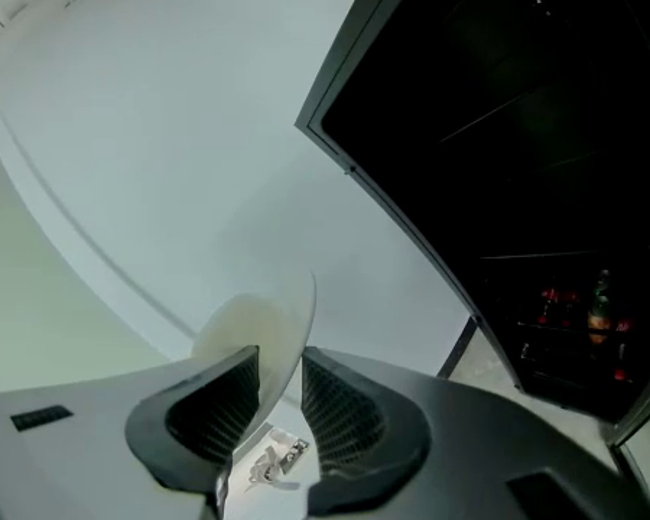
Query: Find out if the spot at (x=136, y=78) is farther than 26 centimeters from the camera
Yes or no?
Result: Yes.
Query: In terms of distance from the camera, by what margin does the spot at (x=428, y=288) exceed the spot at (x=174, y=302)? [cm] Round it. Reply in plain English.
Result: 28 centimeters behind.
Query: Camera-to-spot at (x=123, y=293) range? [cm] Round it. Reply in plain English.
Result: Depth: 42 centimeters.
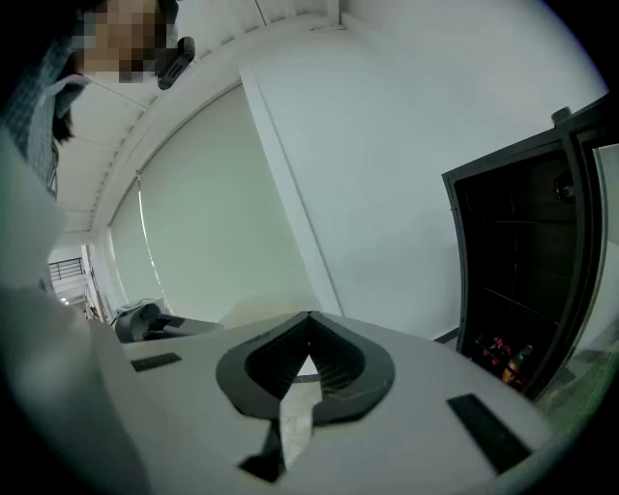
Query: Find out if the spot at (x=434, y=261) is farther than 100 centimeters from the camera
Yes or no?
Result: No.
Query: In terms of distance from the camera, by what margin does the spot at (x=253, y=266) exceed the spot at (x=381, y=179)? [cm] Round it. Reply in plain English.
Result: 10 centimeters behind.
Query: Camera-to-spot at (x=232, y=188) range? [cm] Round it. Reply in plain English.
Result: Depth: 71 centimeters.
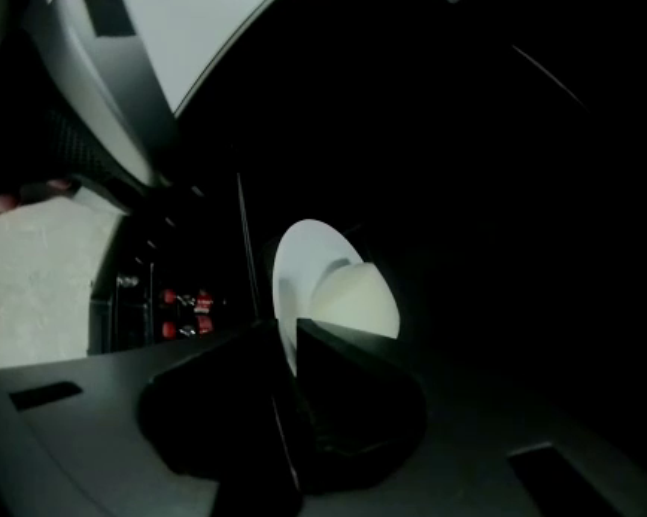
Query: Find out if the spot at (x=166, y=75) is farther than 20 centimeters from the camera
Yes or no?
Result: Yes.
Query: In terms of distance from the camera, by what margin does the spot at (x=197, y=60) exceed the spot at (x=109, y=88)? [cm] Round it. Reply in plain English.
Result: 24 centimeters behind.
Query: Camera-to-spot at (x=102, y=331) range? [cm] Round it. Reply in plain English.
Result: Depth: 39 centimeters.
